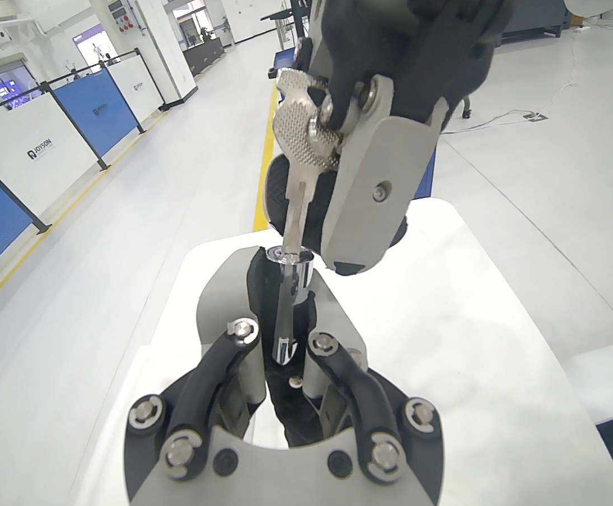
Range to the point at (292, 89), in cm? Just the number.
8.8

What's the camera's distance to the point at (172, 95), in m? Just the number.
5.142

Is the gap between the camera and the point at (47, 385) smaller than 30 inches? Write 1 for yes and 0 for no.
0

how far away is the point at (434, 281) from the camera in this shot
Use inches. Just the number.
17.1

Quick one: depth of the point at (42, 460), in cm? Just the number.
85.4

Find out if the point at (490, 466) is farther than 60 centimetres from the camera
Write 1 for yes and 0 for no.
0

